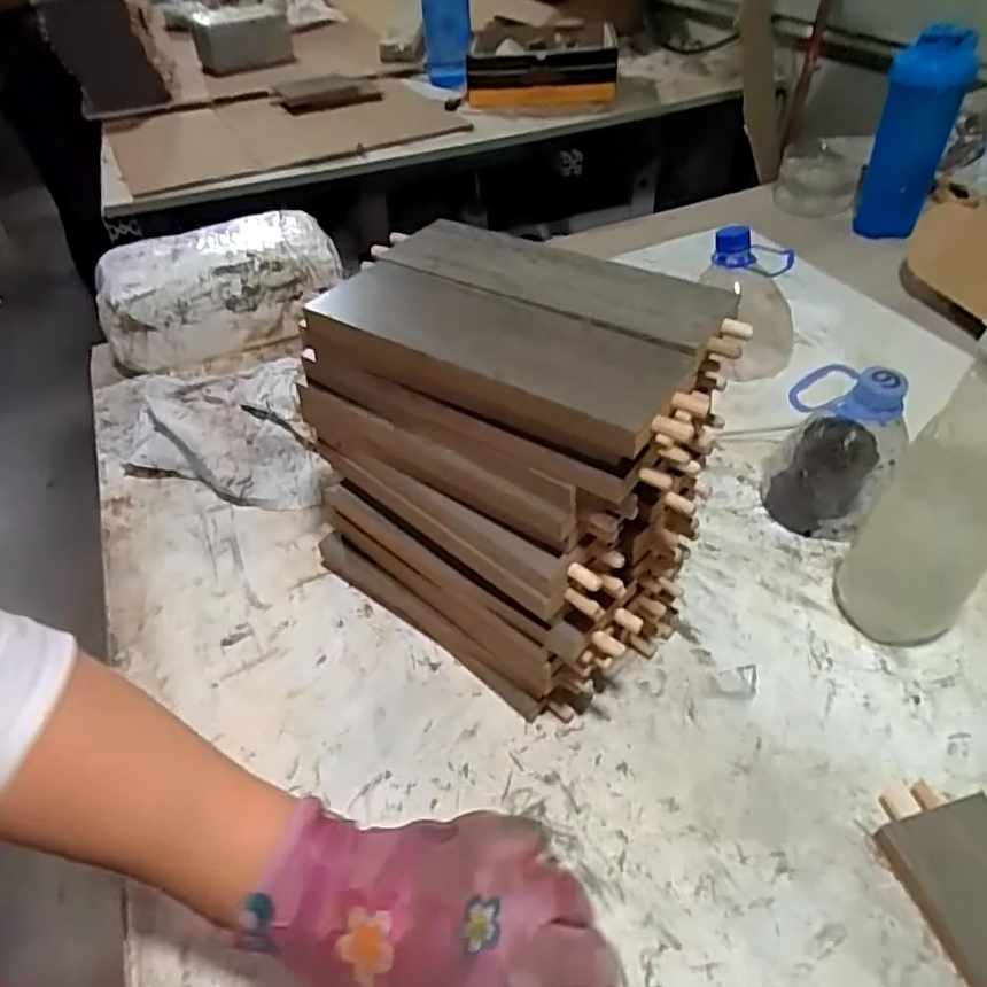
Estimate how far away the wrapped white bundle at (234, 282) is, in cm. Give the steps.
Endpoints: (99, 321), (341, 265)
Physical size ≈ 27.7 cm
Size in pixels = √((341 − 99)² + (321 − 265)²) = 248 px
Focal length ≈ 710 px
Distance = focal length × physical size / size in pixels = 710 × 27.7 / 248 = 79.3 cm
